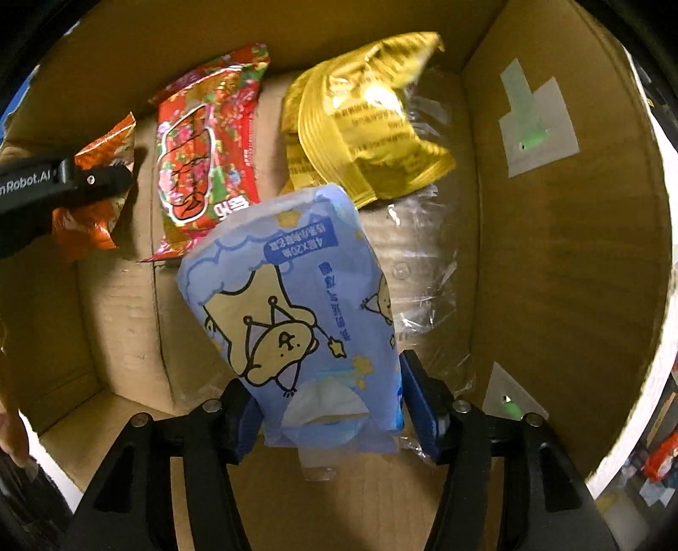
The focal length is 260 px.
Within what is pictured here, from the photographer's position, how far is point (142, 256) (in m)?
0.149

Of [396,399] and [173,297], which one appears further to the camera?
[173,297]

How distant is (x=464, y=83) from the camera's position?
0.332ft

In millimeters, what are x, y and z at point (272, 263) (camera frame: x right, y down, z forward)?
(-18, -7, 74)

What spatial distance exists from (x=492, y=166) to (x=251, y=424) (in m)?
0.148

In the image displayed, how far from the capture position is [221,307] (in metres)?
0.076

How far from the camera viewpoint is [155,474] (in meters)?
0.047

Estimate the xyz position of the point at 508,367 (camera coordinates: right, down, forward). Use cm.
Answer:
(7.3, 3.3, 8.9)

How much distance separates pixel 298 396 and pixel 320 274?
1.71 inches

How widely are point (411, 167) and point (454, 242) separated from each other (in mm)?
57

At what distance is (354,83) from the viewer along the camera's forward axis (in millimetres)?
74

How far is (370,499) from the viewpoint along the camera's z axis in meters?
0.106

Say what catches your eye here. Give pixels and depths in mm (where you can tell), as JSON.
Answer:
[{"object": "cartoon bear", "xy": [297, 310], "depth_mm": 77}, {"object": "red flowered packet", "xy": [204, 157], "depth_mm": 105}, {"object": "box floor", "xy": [127, 305], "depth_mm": 159}, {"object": "gold-yellow packet", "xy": [365, 123], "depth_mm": 78}, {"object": "orange packet", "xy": [98, 212]}]

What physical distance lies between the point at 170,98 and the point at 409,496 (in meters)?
0.266

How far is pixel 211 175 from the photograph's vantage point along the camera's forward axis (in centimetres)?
10.6

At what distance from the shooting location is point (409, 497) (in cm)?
10.4

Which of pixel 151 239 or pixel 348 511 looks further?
pixel 151 239

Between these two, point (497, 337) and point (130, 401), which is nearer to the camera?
point (497, 337)
